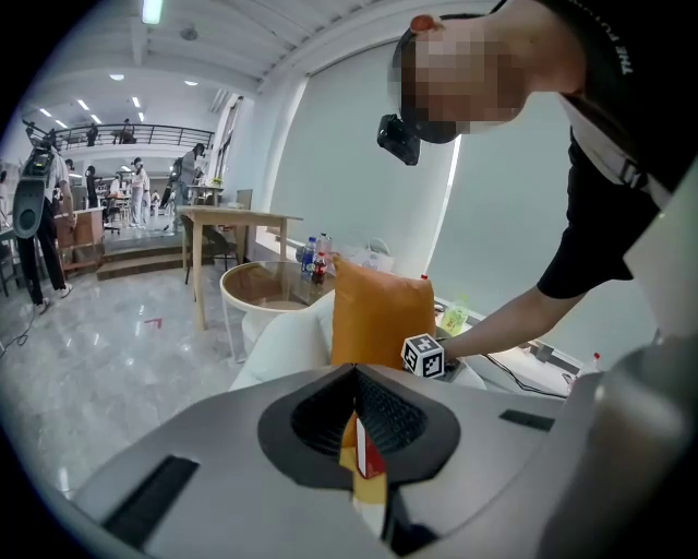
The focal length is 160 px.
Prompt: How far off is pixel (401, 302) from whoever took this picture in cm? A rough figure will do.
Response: Around 45 cm.

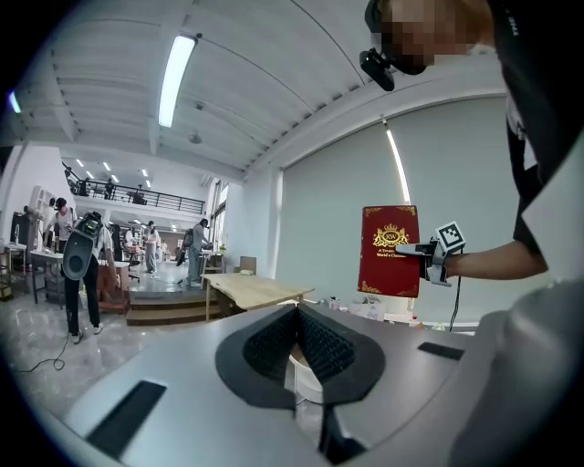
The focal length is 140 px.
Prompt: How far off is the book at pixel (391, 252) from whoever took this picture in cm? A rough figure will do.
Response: Around 36 cm.

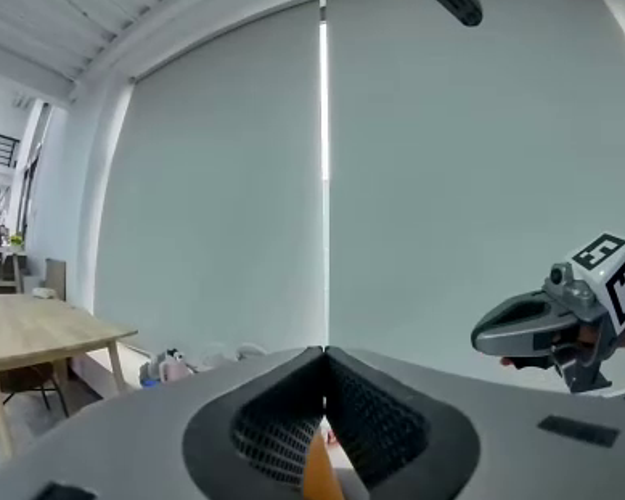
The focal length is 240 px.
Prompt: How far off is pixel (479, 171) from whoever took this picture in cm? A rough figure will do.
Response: Around 74 cm.

